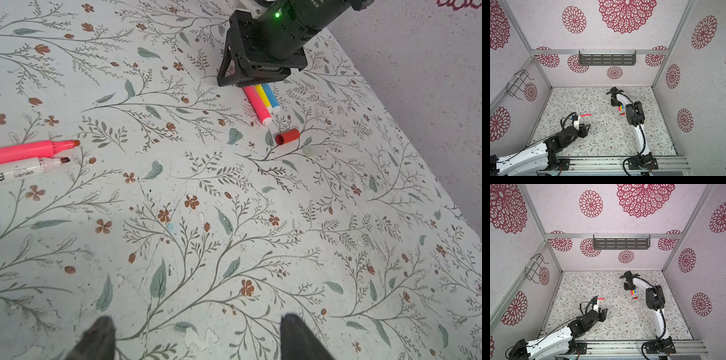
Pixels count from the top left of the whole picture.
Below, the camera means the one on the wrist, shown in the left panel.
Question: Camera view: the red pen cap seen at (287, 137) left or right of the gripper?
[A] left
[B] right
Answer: B

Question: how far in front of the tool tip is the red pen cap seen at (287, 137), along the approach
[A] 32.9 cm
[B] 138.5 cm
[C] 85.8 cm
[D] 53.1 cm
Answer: A

